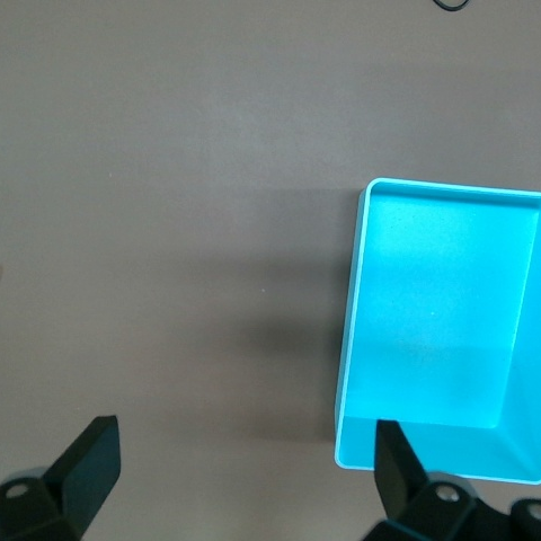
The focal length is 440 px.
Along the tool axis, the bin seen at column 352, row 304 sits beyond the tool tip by 30 cm.
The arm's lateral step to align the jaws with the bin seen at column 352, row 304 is 9 cm to the right.
